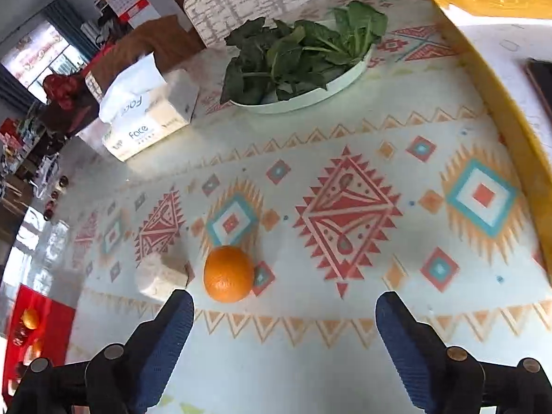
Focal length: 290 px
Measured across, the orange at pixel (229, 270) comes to 3 centimetres.
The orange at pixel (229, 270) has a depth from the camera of 17 centimetres.
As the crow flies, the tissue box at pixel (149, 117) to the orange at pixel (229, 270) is 27 centimetres.
